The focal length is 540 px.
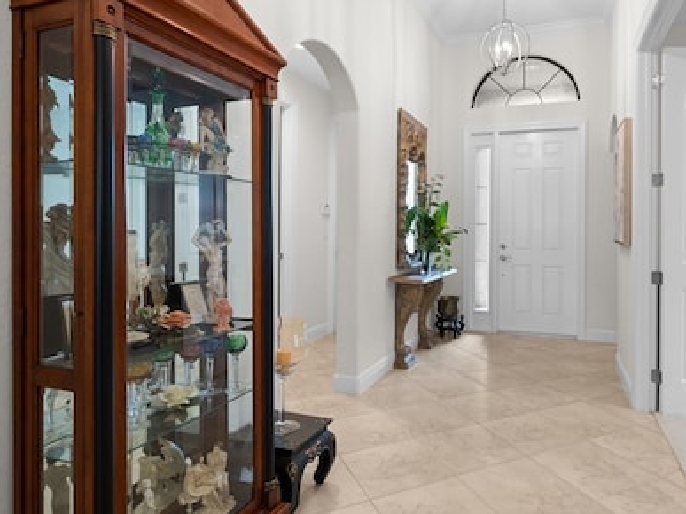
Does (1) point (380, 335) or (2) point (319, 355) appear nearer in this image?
(1) point (380, 335)

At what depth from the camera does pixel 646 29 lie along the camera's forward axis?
2.86 meters

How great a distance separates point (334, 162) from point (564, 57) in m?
2.81

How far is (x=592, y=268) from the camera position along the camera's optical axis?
208 inches

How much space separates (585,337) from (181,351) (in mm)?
4655

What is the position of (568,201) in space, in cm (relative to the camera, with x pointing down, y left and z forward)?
(-59, -239, 538)

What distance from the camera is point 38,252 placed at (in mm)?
1480

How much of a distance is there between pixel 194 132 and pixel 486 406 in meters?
2.59

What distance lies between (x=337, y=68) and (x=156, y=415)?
8.31ft

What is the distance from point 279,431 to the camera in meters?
2.44

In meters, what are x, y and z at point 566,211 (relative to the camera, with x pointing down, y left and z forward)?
(-0.48, -2.37, 5.40)

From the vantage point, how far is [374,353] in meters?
4.12

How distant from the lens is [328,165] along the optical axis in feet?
20.6

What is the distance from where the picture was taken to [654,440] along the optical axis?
2.83 m

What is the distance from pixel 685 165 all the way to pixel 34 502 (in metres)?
3.52

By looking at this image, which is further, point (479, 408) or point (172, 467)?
point (479, 408)

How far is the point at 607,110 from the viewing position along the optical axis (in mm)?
5110

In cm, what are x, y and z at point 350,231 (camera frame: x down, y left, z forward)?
(-19, -7, 379)

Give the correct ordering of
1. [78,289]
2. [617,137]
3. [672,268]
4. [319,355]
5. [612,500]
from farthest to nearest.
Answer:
[319,355]
[617,137]
[672,268]
[612,500]
[78,289]

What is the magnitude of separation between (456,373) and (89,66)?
11.8ft

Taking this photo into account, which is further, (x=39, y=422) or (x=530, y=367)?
(x=530, y=367)

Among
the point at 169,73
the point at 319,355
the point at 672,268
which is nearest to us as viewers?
the point at 169,73

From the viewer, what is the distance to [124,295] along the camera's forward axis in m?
1.43
